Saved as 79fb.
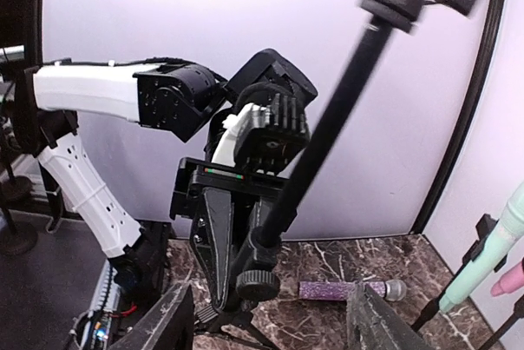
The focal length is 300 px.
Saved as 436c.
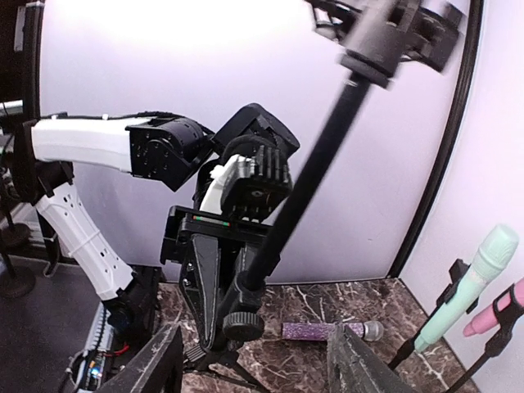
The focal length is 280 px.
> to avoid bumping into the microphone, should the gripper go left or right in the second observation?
Left.
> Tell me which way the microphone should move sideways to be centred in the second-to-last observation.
Left.
